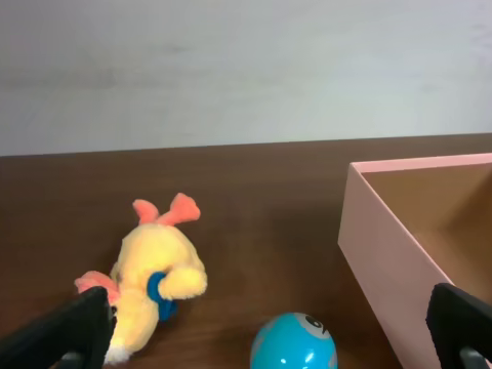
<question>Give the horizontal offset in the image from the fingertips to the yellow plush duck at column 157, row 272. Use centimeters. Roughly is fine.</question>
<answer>Best guess: 9 centimeters to the left.</answer>
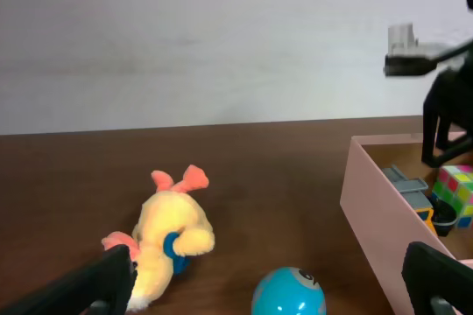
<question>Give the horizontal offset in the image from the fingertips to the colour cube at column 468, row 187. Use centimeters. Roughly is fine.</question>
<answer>Best guess: 23 centimeters to the right.</answer>
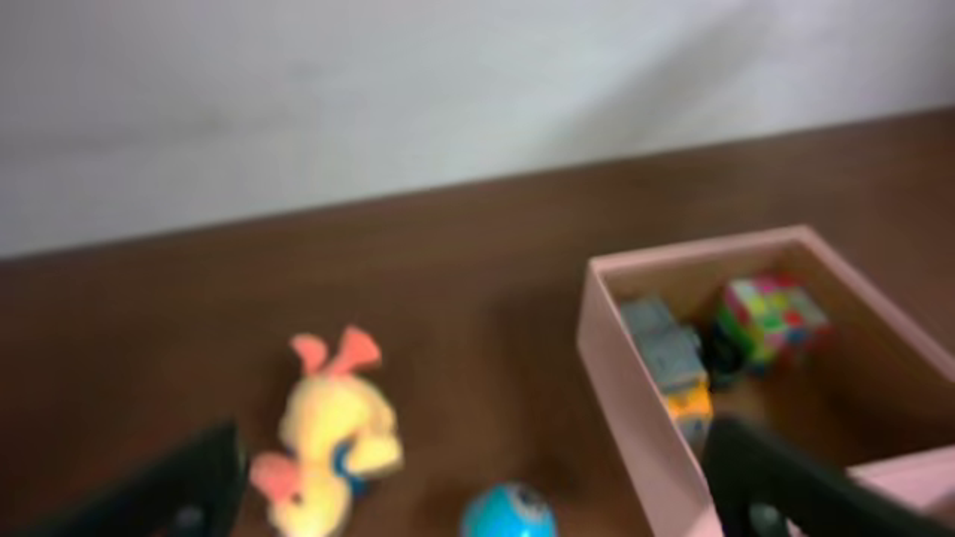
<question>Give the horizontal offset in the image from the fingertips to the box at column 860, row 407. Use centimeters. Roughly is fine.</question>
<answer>Best guess: 29 centimeters to the right.</answer>
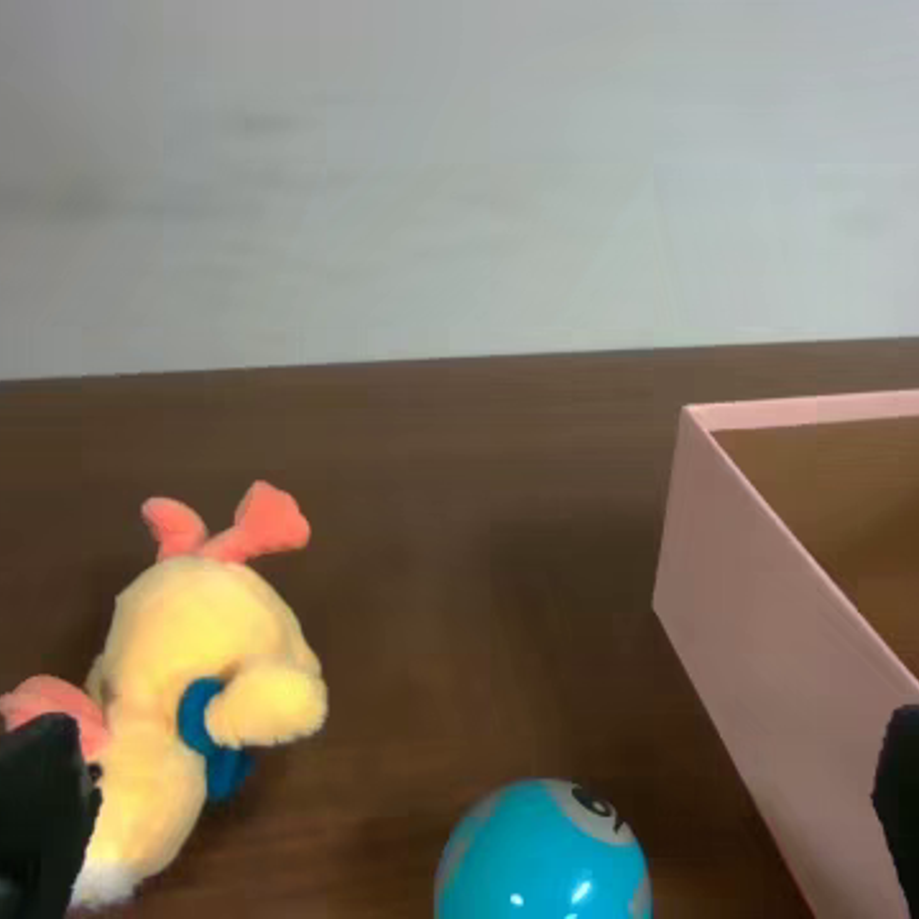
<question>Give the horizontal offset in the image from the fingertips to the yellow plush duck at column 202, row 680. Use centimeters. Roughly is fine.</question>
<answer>Best guess: 9 centimeters to the left.</answer>
